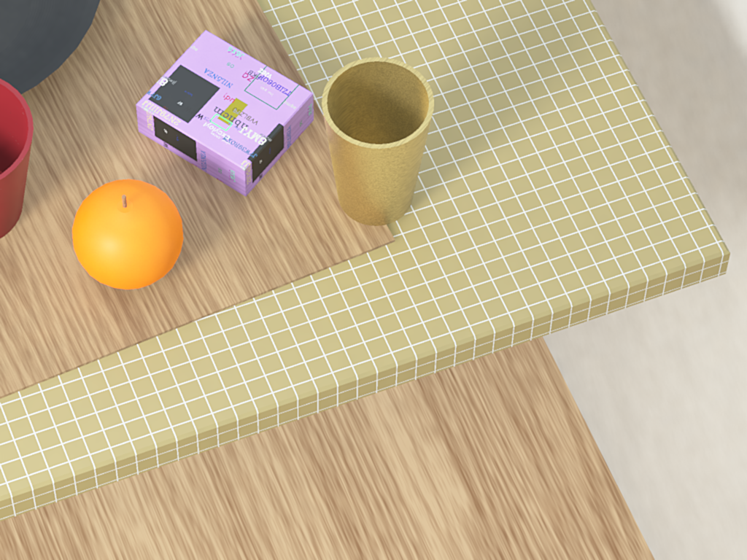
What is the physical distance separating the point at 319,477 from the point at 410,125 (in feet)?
2.83

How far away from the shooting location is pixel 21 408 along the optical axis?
1680mm

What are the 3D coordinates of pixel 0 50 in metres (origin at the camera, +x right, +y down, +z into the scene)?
(-0.236, -0.145, 1.811)

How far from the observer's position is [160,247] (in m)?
1.68

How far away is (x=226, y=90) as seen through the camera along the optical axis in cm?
176.5

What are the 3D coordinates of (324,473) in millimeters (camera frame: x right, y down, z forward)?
(-44, 172, 2543)

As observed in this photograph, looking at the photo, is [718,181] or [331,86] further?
[718,181]

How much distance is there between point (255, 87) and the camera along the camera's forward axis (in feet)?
5.79

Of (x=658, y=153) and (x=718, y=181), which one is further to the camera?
(x=718, y=181)

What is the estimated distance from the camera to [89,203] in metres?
1.69

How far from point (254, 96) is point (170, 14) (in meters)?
0.11

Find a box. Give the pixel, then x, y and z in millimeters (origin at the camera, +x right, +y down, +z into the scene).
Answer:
[225,112], at (-91, -103, 1755)

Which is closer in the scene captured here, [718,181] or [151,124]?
[151,124]

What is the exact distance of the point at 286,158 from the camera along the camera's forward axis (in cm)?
177.5

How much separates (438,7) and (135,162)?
0.23 metres

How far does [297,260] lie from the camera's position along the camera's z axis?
1.74 meters

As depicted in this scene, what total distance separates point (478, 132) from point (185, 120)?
0.18 m

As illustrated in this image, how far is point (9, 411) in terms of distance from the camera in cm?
167.9
